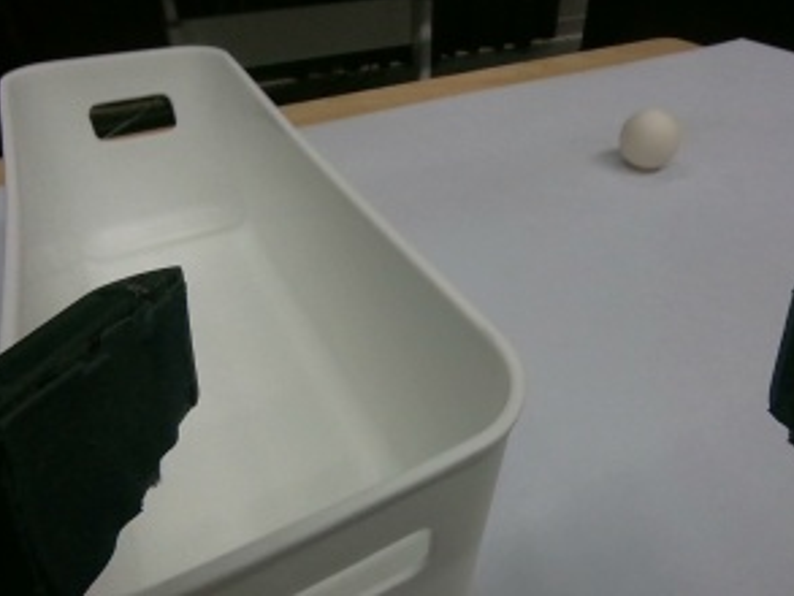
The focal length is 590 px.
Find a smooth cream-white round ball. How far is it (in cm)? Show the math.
Location: (649, 134)
Edges: (650, 109), (650, 169)
Apparent span = 169 − 109 = 60 px
Real span ≈ 4.0 cm
Depth = focal length × real span ÷ apparent span = 590 × 4.0 ÷ 60 = 39.3 cm
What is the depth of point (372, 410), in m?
0.222
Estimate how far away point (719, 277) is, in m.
0.313
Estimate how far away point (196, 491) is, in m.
0.204
